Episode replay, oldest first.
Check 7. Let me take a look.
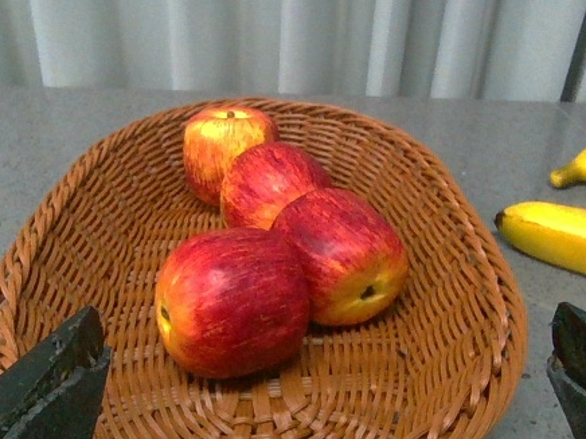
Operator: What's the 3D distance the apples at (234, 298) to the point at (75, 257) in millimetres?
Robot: 111
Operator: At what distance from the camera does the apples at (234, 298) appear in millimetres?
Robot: 229
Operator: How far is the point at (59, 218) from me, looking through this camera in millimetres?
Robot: 287
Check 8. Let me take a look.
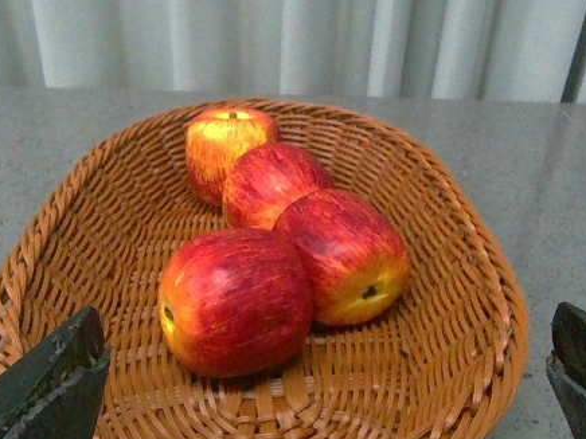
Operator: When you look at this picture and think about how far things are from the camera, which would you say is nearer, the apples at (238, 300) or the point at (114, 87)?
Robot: apples at (238, 300)
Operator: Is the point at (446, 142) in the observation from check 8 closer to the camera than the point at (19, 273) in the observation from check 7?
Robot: Nope.
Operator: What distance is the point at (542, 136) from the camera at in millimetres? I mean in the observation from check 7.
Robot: 562
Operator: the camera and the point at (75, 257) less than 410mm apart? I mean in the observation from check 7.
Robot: Yep.
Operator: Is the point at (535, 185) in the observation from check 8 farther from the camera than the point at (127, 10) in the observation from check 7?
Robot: Nope.
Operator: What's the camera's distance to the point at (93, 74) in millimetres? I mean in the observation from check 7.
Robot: 647
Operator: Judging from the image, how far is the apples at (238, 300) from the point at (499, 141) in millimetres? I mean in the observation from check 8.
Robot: 408
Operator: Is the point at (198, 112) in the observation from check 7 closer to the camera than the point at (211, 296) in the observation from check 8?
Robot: Nope.
